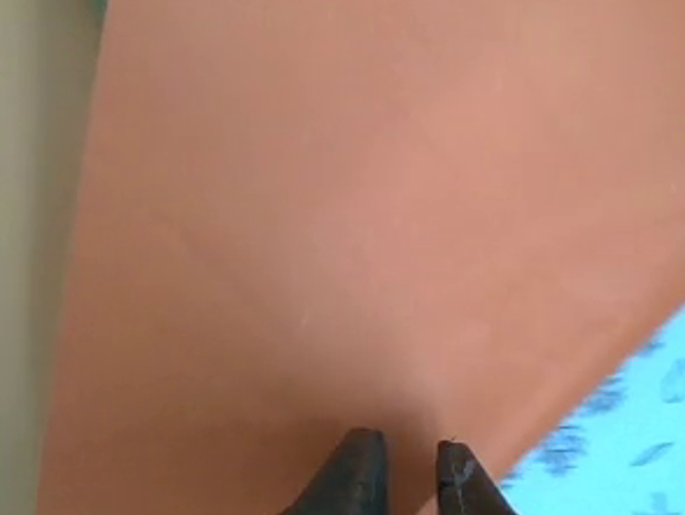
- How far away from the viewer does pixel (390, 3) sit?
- about 15.2 centimeters
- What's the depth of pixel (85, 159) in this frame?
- about 14.0 centimeters
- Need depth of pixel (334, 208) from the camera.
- about 15.0 centimeters
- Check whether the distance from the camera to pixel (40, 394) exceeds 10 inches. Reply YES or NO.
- NO
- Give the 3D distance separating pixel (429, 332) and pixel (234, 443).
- about 3.8 centimeters
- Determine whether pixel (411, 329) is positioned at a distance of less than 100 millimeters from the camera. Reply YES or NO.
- NO
